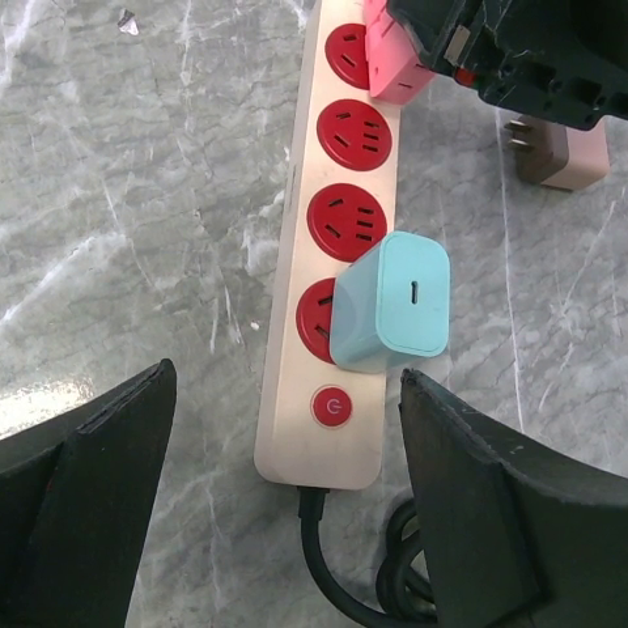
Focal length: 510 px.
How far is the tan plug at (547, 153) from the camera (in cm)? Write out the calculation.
True span ≈ 5.1 cm
Edge pixels: (514, 151), (608, 157)
Span in the image = √((608 - 514)² + (157 - 151)²) = 94 px
Distance = focal length × true span / span in the image = 510 × 5.1 / 94 = 27.7 cm
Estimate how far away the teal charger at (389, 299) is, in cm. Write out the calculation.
True span ≈ 4.5 cm
Edge pixels: (388, 365), (392, 231)
Span in the image = √((392 - 388)² + (365 - 231)²) = 134 px
Distance = focal length × true span / span in the image = 510 × 4.5 / 134 = 17.1 cm
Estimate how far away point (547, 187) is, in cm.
30.4
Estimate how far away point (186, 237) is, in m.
0.231
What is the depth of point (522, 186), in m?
0.298
